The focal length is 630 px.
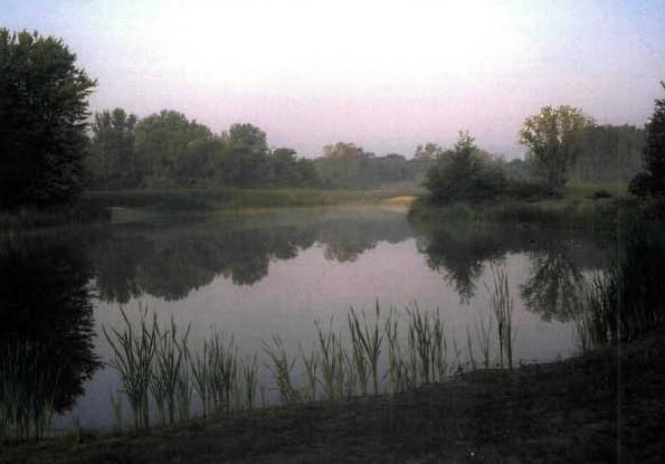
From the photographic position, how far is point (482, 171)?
4086cm

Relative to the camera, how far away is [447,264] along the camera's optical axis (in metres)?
17.3

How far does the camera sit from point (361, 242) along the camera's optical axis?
2685 centimetres

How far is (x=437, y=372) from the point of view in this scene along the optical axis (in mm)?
7124

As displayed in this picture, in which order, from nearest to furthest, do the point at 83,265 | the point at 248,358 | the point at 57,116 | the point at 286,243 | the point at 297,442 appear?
the point at 297,442, the point at 248,358, the point at 83,265, the point at 286,243, the point at 57,116

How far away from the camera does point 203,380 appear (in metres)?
5.85

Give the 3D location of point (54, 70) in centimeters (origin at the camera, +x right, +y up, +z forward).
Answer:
(-1426, 825, 3259)

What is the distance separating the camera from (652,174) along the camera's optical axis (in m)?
21.2

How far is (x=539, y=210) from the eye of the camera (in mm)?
30865

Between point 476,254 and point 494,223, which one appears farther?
point 494,223

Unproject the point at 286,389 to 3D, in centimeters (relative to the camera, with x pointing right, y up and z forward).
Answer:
(-44, -153, 616)

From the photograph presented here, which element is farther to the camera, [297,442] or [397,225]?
[397,225]

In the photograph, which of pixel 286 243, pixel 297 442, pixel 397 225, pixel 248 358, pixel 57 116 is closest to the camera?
pixel 297 442

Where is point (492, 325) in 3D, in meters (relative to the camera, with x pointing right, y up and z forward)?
(2.42, -1.42, 9.59)

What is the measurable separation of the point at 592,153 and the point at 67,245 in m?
36.3

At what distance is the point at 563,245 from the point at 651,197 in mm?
3462

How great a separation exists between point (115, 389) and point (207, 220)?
36.5 metres

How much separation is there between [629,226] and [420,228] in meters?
23.4

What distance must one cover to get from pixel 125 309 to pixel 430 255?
10767 mm

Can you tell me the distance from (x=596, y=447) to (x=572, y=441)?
191 millimetres

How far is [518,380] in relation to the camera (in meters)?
5.83

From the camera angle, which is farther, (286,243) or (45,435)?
(286,243)

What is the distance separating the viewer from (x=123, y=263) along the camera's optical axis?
763 inches
